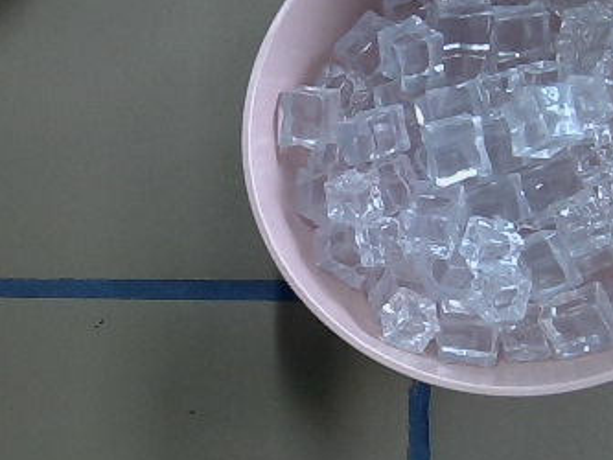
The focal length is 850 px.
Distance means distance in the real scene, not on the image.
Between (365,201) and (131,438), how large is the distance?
0.552 ft

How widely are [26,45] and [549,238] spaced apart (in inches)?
11.50

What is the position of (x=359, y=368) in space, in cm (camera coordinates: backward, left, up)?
(-41.1, -2.6, -6.8)

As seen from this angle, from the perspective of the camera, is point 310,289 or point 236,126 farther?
point 236,126

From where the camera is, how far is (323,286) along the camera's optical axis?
0.35m

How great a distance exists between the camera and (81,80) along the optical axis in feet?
1.49

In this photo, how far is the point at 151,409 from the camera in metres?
0.42

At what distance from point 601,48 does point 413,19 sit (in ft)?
0.26

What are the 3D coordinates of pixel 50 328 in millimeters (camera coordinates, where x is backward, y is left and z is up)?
(-430, 131, -50)

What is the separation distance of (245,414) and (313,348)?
0.153ft

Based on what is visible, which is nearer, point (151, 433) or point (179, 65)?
point (151, 433)

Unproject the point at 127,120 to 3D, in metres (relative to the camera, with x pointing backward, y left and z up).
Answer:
(-0.447, 0.094, 0.057)

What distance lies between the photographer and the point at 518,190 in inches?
14.02

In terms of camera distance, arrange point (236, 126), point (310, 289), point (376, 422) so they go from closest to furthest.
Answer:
point (310, 289), point (376, 422), point (236, 126)

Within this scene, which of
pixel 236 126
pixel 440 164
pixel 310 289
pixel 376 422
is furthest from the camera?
pixel 236 126

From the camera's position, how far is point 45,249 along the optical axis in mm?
439

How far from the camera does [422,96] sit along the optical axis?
37.0cm

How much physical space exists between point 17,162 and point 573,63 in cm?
28.0

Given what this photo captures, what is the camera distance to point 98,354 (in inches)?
16.73

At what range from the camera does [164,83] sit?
0.45 meters

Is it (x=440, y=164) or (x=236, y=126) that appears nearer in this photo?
(x=440, y=164)

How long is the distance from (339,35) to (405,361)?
0.15 m

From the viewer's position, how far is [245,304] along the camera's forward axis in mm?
423
